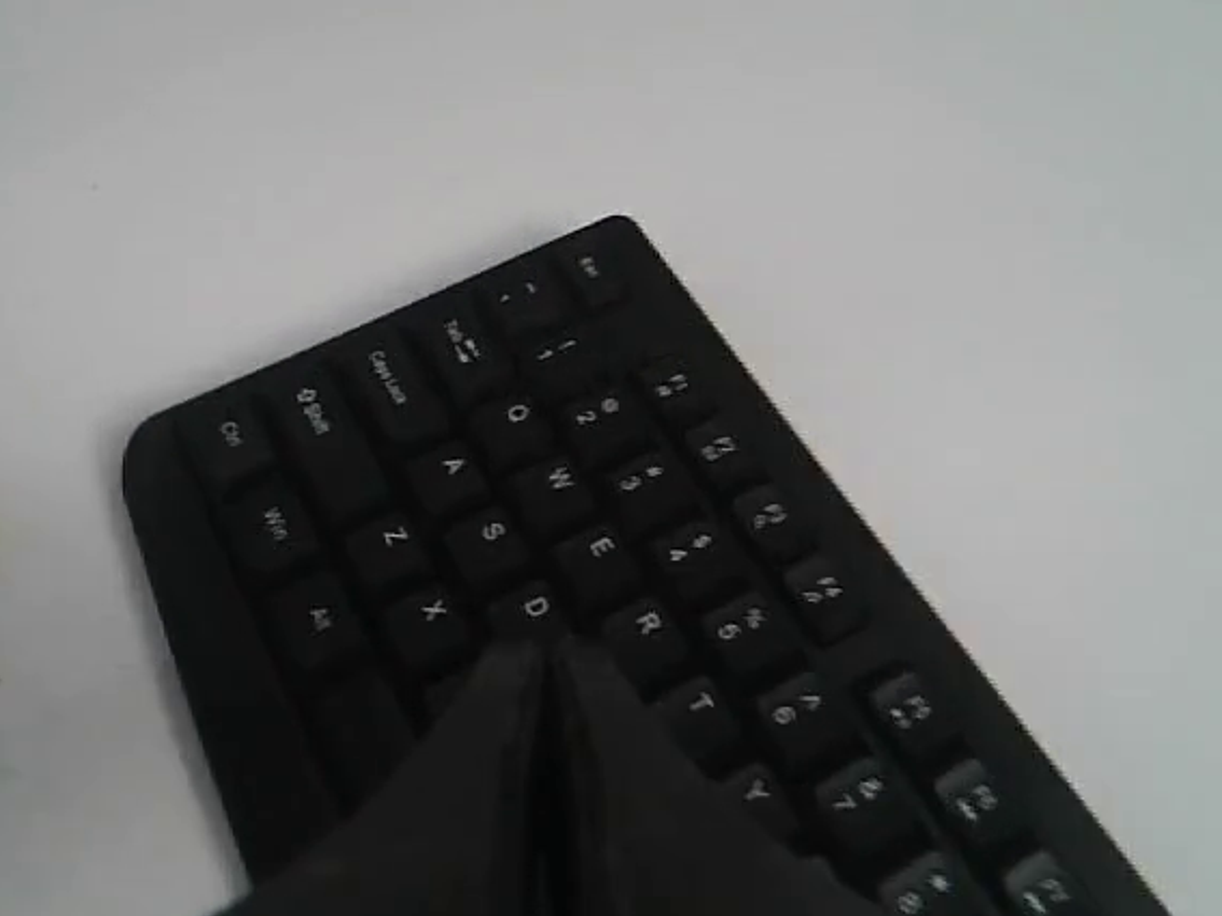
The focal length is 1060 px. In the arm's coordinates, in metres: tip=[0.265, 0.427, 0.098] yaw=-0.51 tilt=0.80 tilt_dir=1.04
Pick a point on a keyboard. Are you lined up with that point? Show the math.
Keyboard: pixel (539, 451)
Going straight down, the gripper lands at: (514, 864)
Offset right in the image ~ 0.004 m
Offset up in the image ~ 0.086 m
Image right, in the arm's axes = (cos(yaw), sin(yaw)) = (cos(-0.51), sin(-0.51)) = (0.873, -0.488)
Image up, in the arm's axes = (-sin(yaw), cos(yaw)) = (0.488, 0.873)
Move = offset right * image right + offset up * image up = 0.004 * (0.873, -0.488) + 0.086 * (0.488, 0.873) = (0.045, 0.073) m
Goal = tip + move = (0.265, 0.427) + (0.045, 0.073) = (0.310, 0.500) m
Distance to move = sqrt(0.045**2 + 0.073**2) = 0.086 m
Lined up (within 0.02 m)? 0.086 >= 0.02, so no
